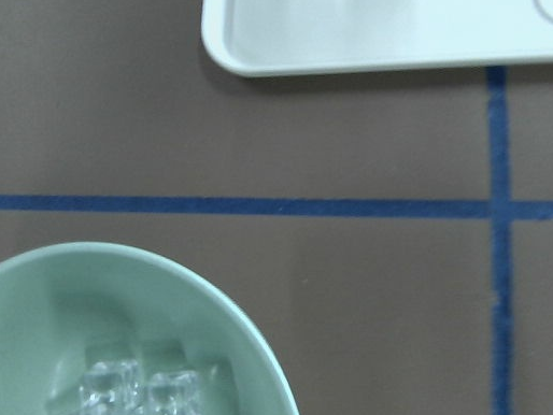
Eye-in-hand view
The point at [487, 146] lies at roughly 26 centimetres from the camera.
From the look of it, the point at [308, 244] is 27 centimetres from the camera.
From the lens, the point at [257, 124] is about 29 centimetres away.
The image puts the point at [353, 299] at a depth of 27 centimetres.
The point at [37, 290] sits 19 centimetres from the camera.
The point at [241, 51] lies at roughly 29 centimetres from the camera.
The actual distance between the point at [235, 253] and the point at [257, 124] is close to 8 centimetres.
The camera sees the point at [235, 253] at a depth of 28 centimetres.
